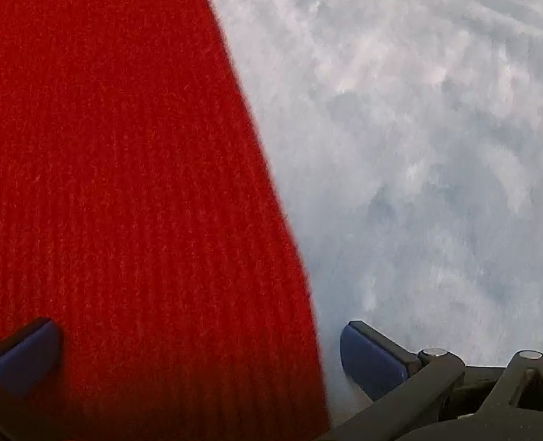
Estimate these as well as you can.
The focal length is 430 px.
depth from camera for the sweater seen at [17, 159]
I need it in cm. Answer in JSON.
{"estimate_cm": 17.2}
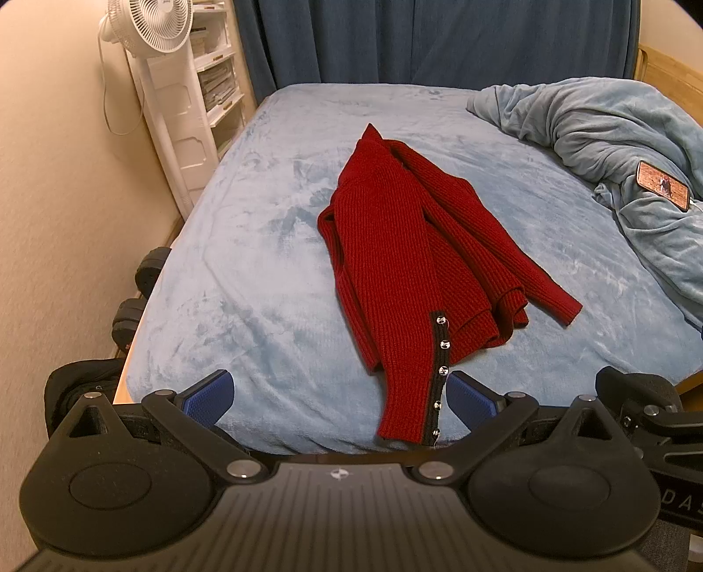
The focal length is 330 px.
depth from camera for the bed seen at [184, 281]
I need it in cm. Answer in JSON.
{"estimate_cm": 38.4}
